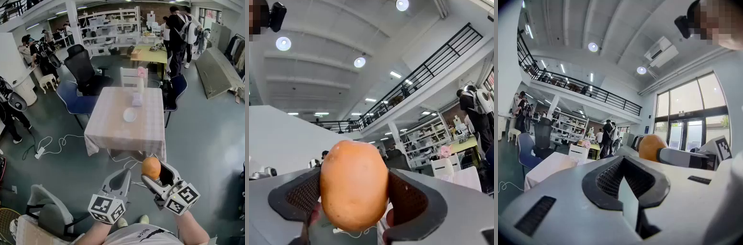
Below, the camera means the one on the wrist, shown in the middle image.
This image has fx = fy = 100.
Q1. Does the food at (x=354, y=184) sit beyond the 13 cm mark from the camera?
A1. nope

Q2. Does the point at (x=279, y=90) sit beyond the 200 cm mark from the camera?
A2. yep

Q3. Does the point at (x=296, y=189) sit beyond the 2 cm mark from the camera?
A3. yep

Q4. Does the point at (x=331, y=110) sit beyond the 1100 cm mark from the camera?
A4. nope

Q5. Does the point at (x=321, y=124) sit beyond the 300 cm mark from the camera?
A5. yep

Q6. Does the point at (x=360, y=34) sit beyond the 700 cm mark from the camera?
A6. nope

